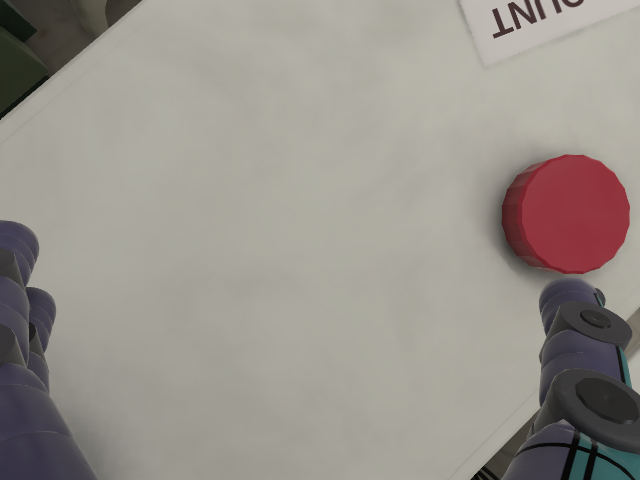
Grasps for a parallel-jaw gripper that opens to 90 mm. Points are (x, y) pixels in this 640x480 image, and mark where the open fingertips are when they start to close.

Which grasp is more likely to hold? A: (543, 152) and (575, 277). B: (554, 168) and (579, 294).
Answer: A

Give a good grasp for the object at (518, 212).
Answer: [[552, 150], [564, 279]]

